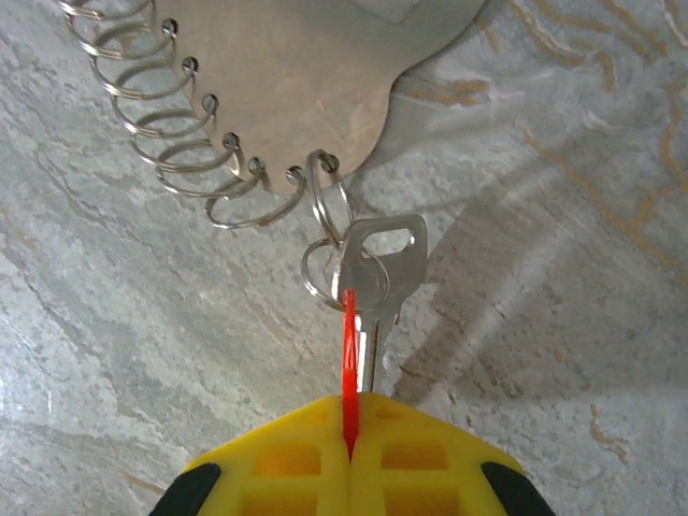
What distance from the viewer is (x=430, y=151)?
95 millimetres

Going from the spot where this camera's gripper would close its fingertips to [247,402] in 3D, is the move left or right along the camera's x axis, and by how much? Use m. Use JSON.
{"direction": "left", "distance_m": 0.027}

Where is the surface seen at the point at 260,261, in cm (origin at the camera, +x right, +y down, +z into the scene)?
(-2.1, 0.1, 10.5)

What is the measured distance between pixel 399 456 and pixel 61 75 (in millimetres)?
122

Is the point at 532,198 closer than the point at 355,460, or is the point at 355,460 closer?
the point at 355,460

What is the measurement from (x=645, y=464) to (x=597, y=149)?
0.240ft

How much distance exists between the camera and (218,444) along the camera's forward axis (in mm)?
114

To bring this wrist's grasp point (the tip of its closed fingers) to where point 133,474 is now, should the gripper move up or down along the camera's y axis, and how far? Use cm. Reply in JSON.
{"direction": "down", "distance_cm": 2.7}

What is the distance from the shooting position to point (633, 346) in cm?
9.3

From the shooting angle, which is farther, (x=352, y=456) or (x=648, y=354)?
(x=648, y=354)

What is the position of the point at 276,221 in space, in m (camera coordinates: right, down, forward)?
(-0.017, -0.009, 0.103)

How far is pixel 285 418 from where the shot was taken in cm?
8.0

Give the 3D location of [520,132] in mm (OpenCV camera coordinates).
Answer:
(38, -28, 92)

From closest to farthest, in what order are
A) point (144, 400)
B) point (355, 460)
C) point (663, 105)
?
point (355, 460), point (663, 105), point (144, 400)

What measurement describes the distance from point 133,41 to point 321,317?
0.273 feet

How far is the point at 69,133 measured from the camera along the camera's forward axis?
110 millimetres

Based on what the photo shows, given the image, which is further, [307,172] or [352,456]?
[307,172]

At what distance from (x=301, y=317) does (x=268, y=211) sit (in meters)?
0.028

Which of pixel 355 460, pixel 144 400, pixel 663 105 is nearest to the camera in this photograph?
pixel 355 460

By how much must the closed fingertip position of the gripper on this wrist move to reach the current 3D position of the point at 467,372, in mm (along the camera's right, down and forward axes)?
(28, -8, 7)

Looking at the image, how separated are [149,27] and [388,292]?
87 mm

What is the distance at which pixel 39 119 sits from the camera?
11.1 cm

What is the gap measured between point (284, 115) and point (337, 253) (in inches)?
1.38

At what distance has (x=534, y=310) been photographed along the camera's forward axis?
0.315ft

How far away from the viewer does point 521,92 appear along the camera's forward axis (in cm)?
9.1

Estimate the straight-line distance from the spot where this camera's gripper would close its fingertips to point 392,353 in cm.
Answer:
1.9

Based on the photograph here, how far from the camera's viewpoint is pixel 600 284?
0.305 ft
